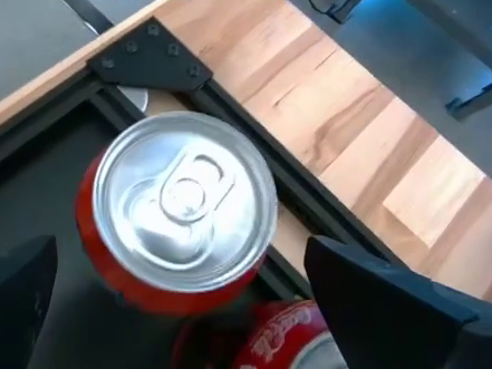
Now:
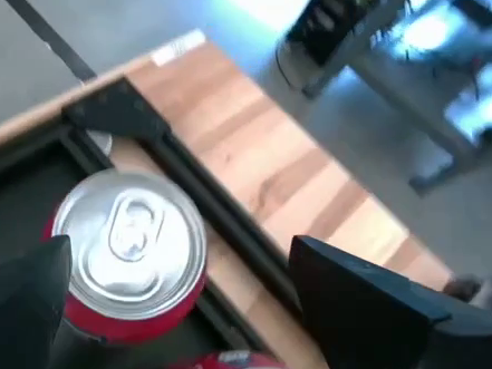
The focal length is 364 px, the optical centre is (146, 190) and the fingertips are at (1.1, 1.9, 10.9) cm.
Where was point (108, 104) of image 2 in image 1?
[139, 51]
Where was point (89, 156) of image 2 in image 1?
[124, 115]
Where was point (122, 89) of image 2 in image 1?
[152, 32]
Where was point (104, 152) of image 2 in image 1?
[139, 108]
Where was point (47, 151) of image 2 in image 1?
[76, 112]
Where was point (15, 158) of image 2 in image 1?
[42, 125]
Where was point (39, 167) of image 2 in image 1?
[69, 132]
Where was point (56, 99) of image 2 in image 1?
[79, 51]
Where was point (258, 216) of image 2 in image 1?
[314, 169]
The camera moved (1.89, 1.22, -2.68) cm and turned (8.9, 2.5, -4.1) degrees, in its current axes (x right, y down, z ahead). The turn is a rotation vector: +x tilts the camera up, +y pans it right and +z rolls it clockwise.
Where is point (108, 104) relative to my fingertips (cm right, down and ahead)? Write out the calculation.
Same point in image 1: (139, 51)
Lens distortion: small
With the camera's turn undone = (139, 51) rotated by (-8.9, -2.5, 4.1) degrees = (131, 112)
Parallax in x = 131 - 108 = 23 px
Pixels from centre = 131 - 146 = -15 px
Depth = (focal length × move right - pixels from centre × move ahead) / parallax = (364 × 1.89 - (-15) × (-2.68)) / 23 = (687.96 - 40.2) / 23 = 647.76 / 23 = 28.2 cm
Right of the camera = (x - centre x) × depth / focal length = (108 - 146) × 28.2 / 364 = -2.9 cm
Down from the camera = (y - centre y) × depth / focal length = (104 - 190) × 28.2 / 364 = -6.7 cm
From the fingertips = (right, down, depth) - fingertips = (-2.9, -6.7, 28.2) - (1.1, 1.9, 10.9) = (-4.0, -8.6, 17.3) cm
Between the fingers? no
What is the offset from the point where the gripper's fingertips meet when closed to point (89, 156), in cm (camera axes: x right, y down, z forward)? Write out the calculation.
Same point in image 1: (124, 115)
Lens distortion: small
With the camera's turn undone = (124, 115) rotated by (-8.9, -2.5, 4.1) degrees = (112, 170)
Parallax in x = 112 - 89 = 23 px
Pixels from centre = 112 - 146 = -34 px
Depth = (focal length × move right - pixels from centre × move ahead) / parallax = (364 × 1.89 - (-34) × (-2.68)) / 23 = (687.96 - 91.12) / 23 = 596.84 / 23 = 25.9 cm
Right of the camera = (x - centre x) × depth / focal length = (89 - 146) × 25.9 / 364 = -4.1 cm
Down from the camera = (y - centre y) × depth / focal length = (156 - 190) × 25.9 / 364 = -2.4 cm
From the fingertips = (right, down, depth) - fingertips = (-4.1, -2.4, 25.9) - (1.1, 1.9, 10.9) = (-5.2, -4.3, 15.0) cm
Between the fingers? no
